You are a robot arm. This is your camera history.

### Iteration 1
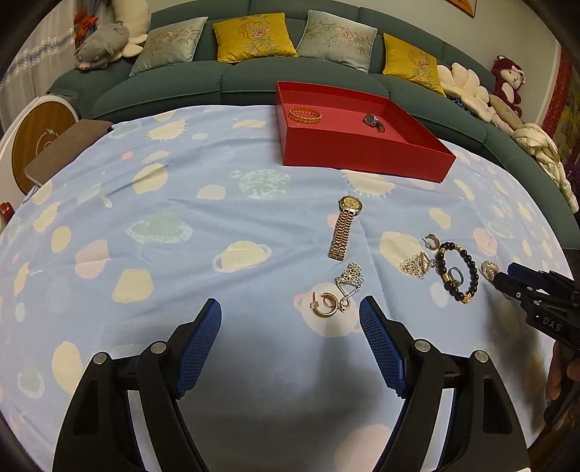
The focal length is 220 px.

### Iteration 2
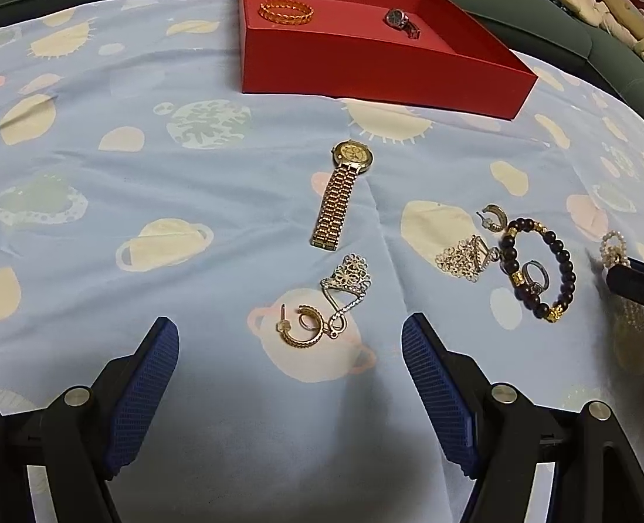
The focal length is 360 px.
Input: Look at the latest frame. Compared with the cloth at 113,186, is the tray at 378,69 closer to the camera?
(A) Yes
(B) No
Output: B
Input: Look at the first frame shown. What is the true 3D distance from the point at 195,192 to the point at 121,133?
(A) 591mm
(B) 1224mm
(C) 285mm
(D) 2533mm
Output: C
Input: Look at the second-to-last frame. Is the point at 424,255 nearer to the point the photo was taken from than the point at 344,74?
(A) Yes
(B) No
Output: A
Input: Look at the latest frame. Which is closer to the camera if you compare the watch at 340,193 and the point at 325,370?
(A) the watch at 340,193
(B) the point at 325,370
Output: B
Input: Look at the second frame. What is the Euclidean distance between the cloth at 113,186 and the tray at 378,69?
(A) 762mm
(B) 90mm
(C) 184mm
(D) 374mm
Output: C
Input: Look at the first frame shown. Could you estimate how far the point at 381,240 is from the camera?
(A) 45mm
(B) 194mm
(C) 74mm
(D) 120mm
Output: B
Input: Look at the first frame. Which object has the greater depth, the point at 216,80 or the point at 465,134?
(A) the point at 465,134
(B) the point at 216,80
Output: A
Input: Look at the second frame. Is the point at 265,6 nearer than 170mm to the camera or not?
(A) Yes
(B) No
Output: B
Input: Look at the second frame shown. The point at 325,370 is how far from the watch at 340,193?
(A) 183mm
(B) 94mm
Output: B
